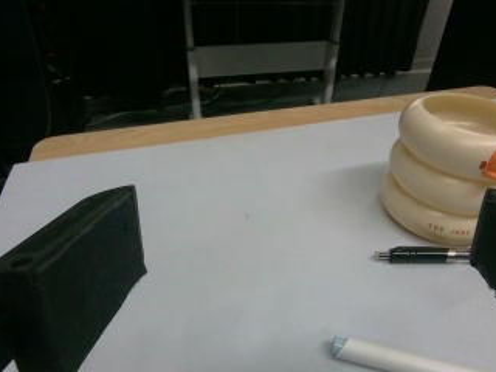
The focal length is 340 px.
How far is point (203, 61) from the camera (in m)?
1.66
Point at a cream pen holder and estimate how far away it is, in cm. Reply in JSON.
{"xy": [468, 144], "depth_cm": 22.5}
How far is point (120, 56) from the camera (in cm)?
157.7
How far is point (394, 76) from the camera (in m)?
2.54
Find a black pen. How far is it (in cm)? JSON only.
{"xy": [400, 254], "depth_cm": 25.6}
